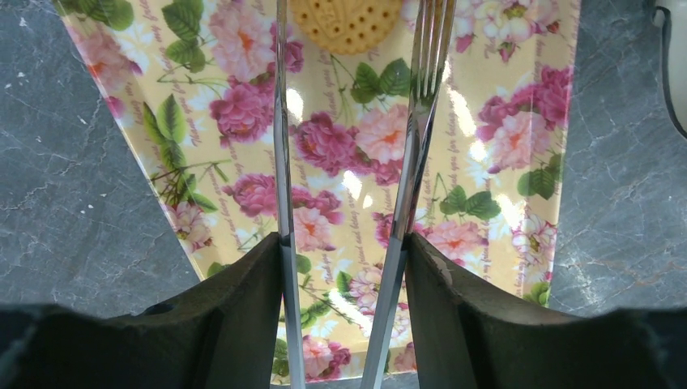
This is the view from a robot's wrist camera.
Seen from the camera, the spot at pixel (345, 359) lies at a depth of 27 cm.
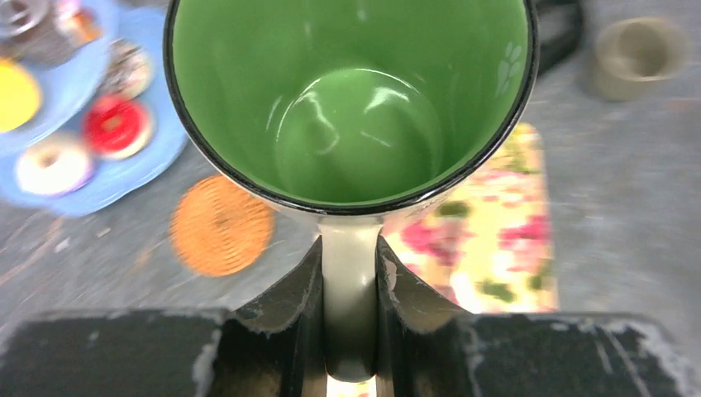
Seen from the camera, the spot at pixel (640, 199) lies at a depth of 35 cm.
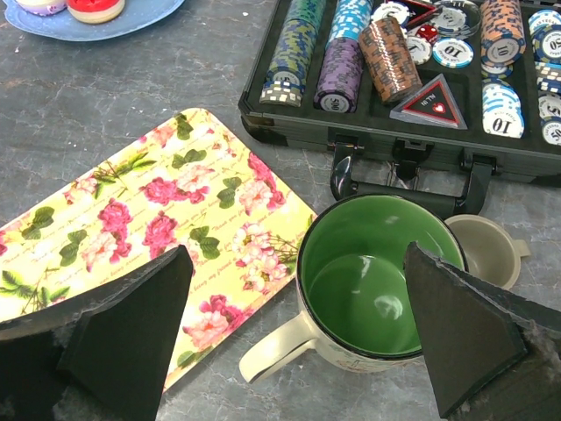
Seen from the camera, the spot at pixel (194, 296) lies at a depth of 33 cm.
